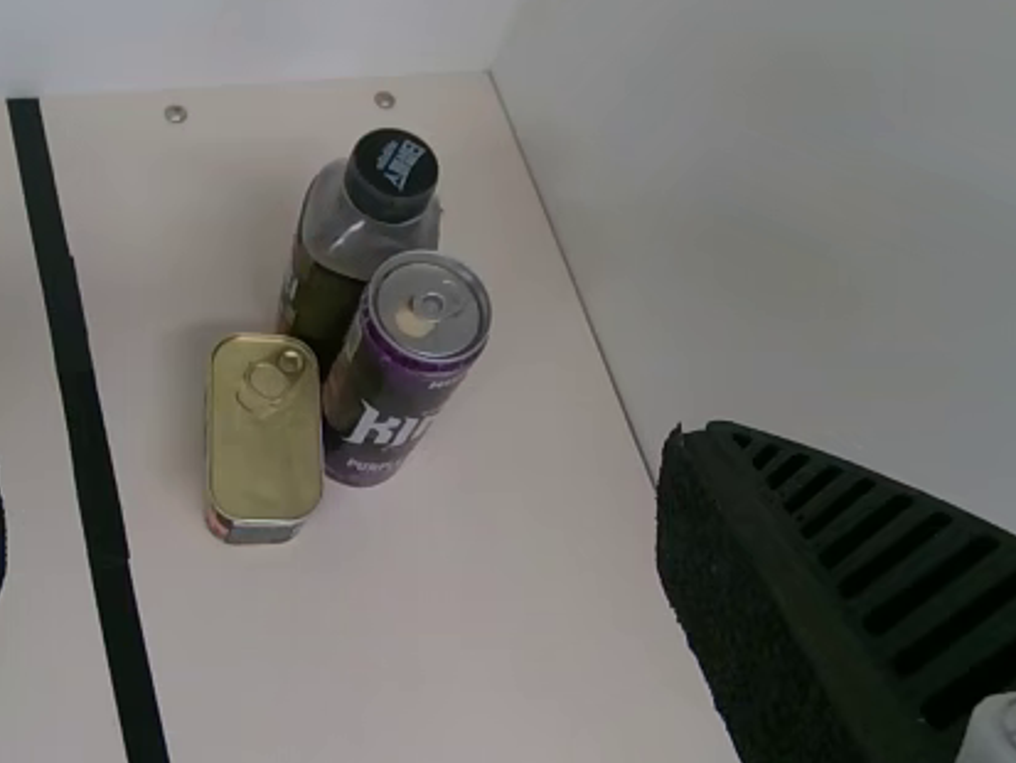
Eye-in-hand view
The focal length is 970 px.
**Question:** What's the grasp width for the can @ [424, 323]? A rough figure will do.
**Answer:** About 5cm

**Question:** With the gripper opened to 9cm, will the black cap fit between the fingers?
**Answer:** Yes

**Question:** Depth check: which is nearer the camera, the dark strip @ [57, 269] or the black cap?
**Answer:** The black cap

